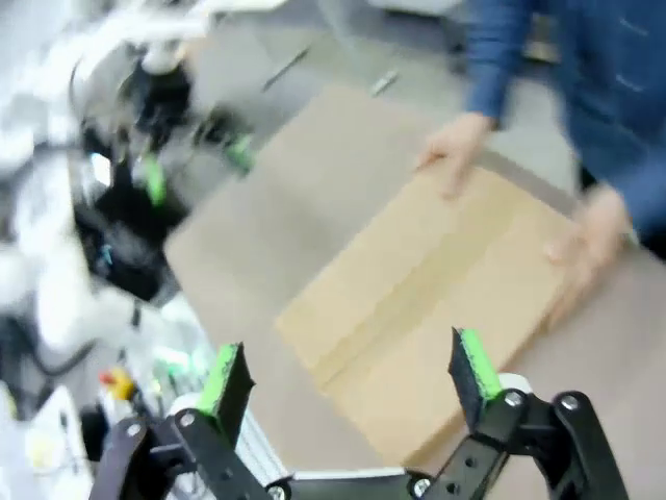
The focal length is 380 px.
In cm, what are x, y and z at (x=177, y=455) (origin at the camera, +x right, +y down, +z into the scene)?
(-4.5, 5.7, 9.4)

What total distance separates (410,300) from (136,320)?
563mm

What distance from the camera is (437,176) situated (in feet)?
1.649

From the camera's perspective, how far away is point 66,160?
1702 millimetres

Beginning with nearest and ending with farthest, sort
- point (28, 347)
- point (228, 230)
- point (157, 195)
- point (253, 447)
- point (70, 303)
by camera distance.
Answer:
point (157, 195) → point (70, 303) → point (253, 447) → point (228, 230) → point (28, 347)

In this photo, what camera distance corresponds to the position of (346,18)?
2.817 meters

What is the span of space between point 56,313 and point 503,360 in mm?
666

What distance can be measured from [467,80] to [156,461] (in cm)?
227.1

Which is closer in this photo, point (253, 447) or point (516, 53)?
point (516, 53)

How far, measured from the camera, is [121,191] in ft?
4.948

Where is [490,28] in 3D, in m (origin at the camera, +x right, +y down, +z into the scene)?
(0.218, -0.319, 0.433)

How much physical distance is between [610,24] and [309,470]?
0.699 m

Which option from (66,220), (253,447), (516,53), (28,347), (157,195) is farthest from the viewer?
(28,347)

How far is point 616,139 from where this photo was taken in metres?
0.417

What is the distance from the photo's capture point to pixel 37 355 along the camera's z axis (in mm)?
2252

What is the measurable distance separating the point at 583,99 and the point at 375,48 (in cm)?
235.2

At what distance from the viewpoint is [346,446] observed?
1.591 feet

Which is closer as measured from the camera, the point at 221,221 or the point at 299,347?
the point at 299,347

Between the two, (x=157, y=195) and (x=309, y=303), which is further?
(x=309, y=303)

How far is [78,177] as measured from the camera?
1526 millimetres

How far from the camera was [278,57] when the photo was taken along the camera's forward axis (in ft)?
8.772

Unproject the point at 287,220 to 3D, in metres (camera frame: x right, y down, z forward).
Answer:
(-0.088, -0.071, 0.723)

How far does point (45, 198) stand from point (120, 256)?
21.25 inches
